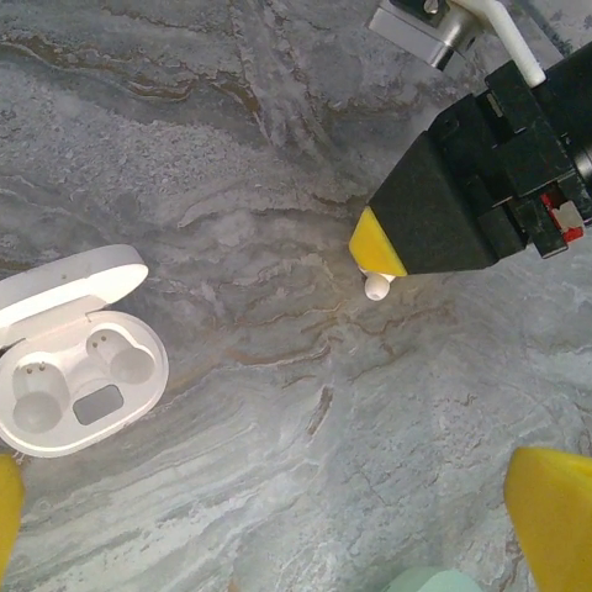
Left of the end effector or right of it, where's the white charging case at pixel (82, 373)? Left
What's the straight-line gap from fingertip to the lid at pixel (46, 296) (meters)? 0.079 m
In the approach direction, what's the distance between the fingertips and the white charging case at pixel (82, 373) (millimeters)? 63 mm
